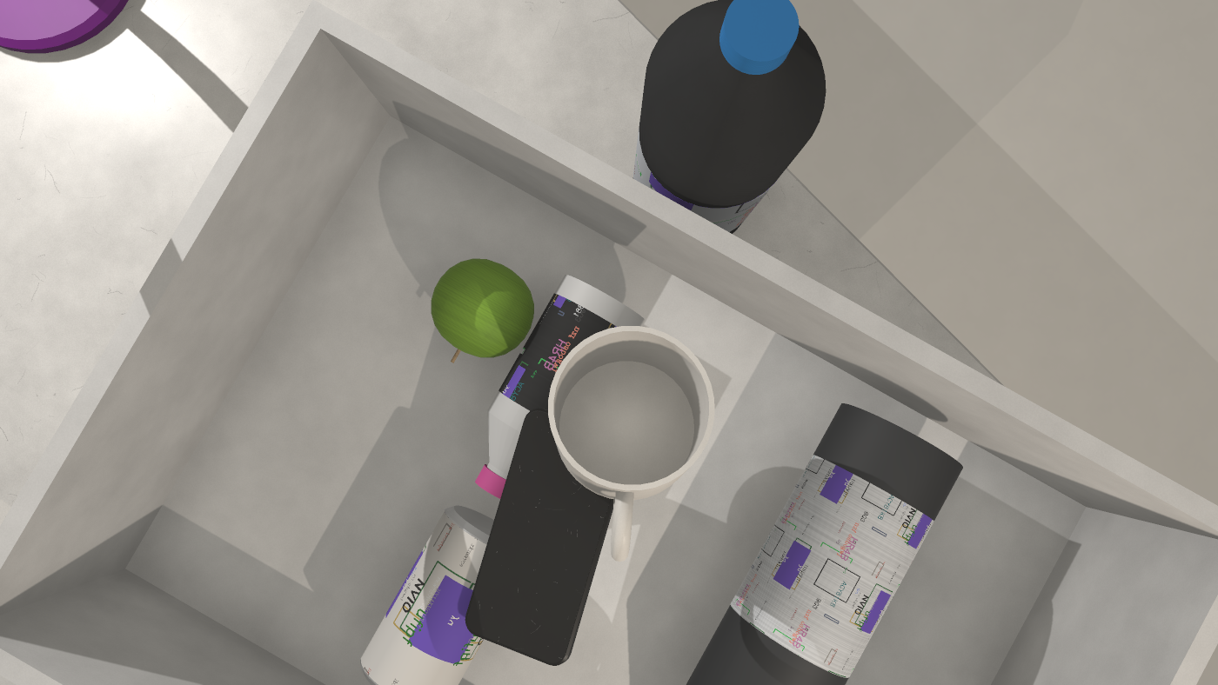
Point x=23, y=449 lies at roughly 67.8 centimetres from the camera.
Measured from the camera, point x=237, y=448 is 67.5 centimetres away.
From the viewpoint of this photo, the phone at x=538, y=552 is 59.0 centimetres away.
